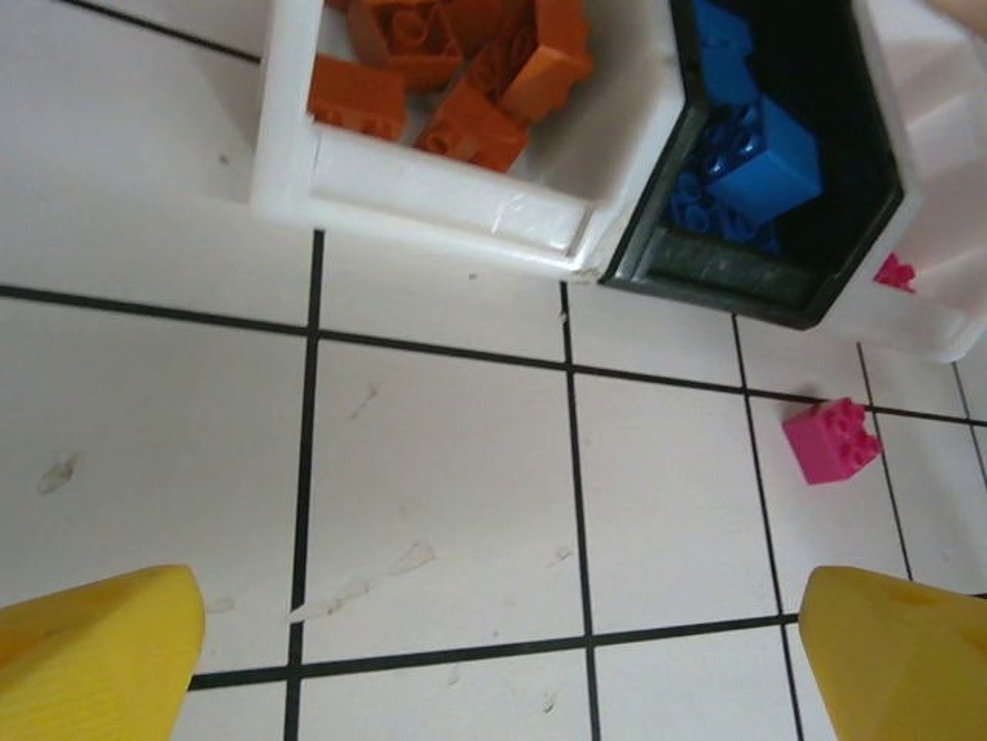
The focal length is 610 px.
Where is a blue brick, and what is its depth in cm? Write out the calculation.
Pixel: (759, 155)
Opposite edges: (705, 186), (809, 134)
Apparent size = sqrt((809 - 705)^2 + (186 - 134)^2) = 116 px
Real size ≈ 5.1 cm
Depth = focal length * real size / apparent size = 610 * 5.1 / 116 = 26.8 cm
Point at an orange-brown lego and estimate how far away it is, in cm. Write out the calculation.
Pixel: (406, 39)
Opposite edges: (353, 46), (458, 46)
Apparent size = 458 - 353 = 105 px
Real size ≈ 3.8 cm
Depth = focal length * real size / apparent size = 610 * 3.8 / 105 = 22.1 cm
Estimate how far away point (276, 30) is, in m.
0.148
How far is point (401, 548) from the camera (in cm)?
19.1
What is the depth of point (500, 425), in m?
0.220
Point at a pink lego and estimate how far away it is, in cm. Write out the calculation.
Pixel: (830, 440)
Opposite edges: (817, 404), (850, 477)
Apparent size = sqrt((850 - 817)^2 + (477 - 404)^2) = 80 px
Real size ≈ 3.6 cm
Depth = focal length * real size / apparent size = 610 * 3.6 / 80 = 27.4 cm
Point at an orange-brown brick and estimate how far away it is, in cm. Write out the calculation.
Pixel: (468, 130)
Opposite edges: (436, 110), (509, 164)
Apparent size = sqrt((509 - 436)^2 + (164 - 110)^2) = 91 px
Real size ≈ 3.2 cm
Depth = focal length * real size / apparent size = 610 * 3.2 / 91 = 21.5 cm
